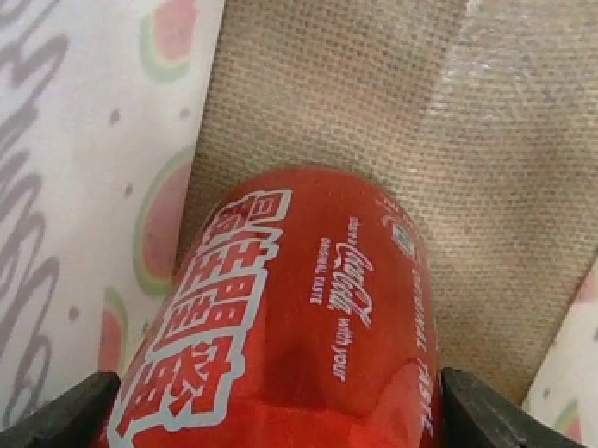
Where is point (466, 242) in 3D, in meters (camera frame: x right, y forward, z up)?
(0.047, 0.190, -0.005)

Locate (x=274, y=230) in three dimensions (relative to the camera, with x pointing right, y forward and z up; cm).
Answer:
(-0.5, 14.7, -0.2)

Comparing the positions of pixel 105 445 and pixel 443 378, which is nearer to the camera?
pixel 105 445

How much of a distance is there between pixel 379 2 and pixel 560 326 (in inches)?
4.11

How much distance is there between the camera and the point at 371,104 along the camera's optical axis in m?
0.178

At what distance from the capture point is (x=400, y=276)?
14.6cm

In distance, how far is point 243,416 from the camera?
9.9 centimetres

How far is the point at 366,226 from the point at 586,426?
0.079m

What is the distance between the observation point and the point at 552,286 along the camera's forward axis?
0.623 feet

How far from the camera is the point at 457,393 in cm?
12.7

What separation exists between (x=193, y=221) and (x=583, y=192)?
10.7 centimetres

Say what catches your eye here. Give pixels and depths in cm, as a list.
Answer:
- red Coca-Cola can (273, 400): 10.2 cm

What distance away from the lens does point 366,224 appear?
154 mm

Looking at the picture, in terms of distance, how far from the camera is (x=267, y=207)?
15.6 cm

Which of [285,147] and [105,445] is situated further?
[285,147]

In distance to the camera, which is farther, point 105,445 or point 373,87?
point 373,87

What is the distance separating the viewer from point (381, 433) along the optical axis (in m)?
0.104

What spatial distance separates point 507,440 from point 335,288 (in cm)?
4.4
